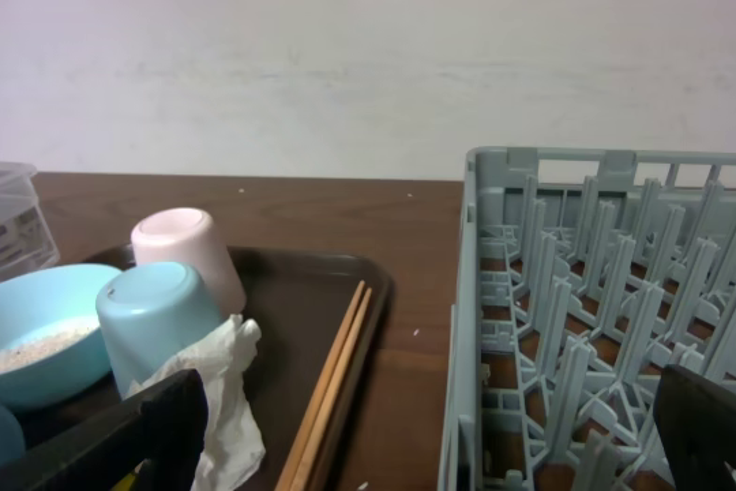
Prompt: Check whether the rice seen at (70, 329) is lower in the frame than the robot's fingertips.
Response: No.

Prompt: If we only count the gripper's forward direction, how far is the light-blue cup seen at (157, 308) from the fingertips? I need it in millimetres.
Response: Roughly 135 mm.

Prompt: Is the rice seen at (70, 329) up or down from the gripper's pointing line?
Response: Down.

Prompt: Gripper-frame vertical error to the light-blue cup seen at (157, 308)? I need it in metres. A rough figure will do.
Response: Down 0.06 m.

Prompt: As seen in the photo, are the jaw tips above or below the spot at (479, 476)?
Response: Above.

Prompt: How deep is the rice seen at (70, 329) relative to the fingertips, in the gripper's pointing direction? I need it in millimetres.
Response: Roughly 208 mm.

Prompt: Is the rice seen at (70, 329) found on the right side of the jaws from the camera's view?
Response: No.

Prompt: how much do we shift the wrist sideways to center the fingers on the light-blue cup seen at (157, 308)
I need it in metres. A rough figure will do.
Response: Left 0.15 m.

